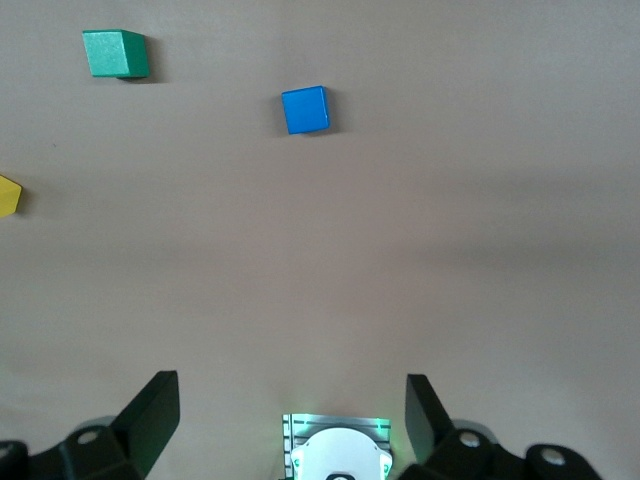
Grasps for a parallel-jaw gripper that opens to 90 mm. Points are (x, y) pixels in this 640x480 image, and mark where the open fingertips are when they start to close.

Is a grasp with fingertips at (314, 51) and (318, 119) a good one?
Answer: No

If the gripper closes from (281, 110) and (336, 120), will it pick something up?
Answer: Yes

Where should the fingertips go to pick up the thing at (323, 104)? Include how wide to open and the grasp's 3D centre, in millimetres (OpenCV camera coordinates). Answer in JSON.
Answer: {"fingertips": [[280, 114], [337, 104]], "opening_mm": 74, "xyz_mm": [-17, -168, 490]}

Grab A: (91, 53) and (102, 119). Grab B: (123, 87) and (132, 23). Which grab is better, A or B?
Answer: B

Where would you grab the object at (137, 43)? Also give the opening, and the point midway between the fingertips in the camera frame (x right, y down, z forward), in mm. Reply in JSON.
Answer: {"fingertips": [[113, 22], [127, 87]], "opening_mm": 73, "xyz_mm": [-251, -232, 478]}

